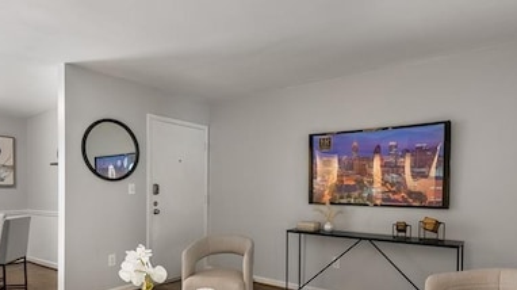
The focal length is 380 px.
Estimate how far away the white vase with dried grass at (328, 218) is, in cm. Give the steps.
Edge pixels: (328, 201), (328, 231)
Actual size ≈ 30.8 cm
Apparent size = 231 - 201 = 30 px
Depth = focal length · actual size / apparent size = 380 · 30.8 / 30 = 390.1 cm
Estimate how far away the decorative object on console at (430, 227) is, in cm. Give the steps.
Edge pixels: (419, 228), (445, 228)
Actual size ≈ 22.5 cm
Apparent size = 445 - 419 = 26 px
Depth = focal length · actual size / apparent size = 380 · 22.5 / 26 = 328.8 cm
